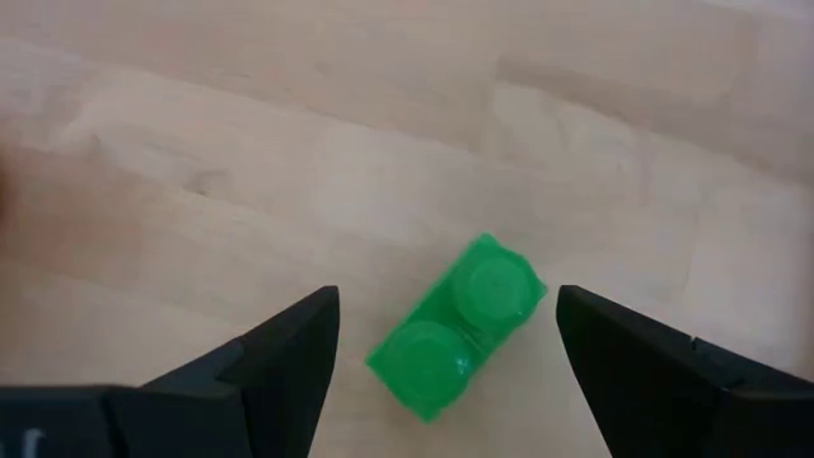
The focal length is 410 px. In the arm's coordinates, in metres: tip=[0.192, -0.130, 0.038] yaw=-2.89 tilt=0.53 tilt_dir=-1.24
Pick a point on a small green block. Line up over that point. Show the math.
Small green block: pixel (458, 326)
Going straight down, the gripper lands at: (446, 299)
Error right in the image ~ 0.004 m
Error up in the image ~ -0.008 m
Image right, in the arm's axes = (cos(yaw), sin(yaw)) = (cos(-2.89), sin(-2.89)) = (-0.969, -0.249)
Image up, in the arm's axes = (-sin(yaw), cos(yaw)) = (0.249, -0.969)
Move = error right * image right + error up * image up = 0.004 * (-0.969, -0.249) + (-0.008) * (0.249, -0.969) = (-0.006, 0.007) m
Target = tip + move = (0.192, -0.130) + (-0.006, 0.007) = (0.186, -0.123) m
Distance to move = sqrt((-0.006)**2 + 0.007**2) = 0.009 m
Already lined up (within 0.02 m)? 0.009 < 0.02, so yes
